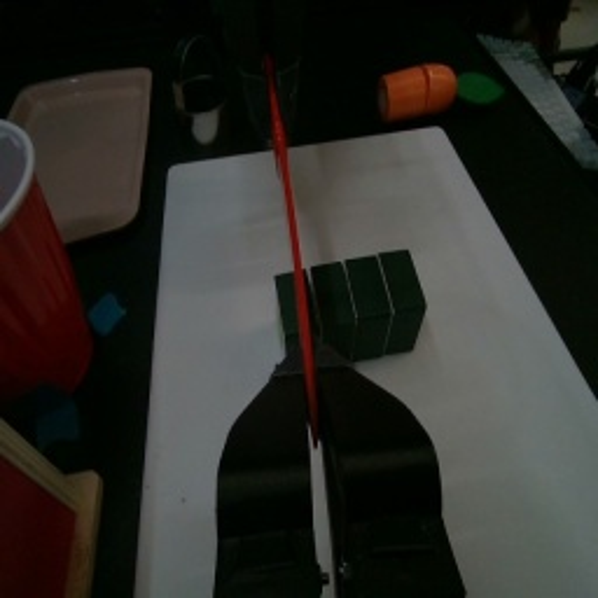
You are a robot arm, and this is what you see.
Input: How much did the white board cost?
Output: I can't tell what the board cost from a photo.
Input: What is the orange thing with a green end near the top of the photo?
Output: It looks like a toy carrot with a green leafy top.
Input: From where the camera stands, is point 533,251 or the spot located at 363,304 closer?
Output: spot located at 363,304
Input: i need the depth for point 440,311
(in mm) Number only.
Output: 232
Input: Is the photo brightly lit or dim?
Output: The photo is dim, with much of the background lost in shadow.
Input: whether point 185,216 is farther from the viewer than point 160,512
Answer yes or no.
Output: Yes.
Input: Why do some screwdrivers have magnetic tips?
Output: A magnetic tip holds a steel screw in place so it is less likely to fall off while being driven.
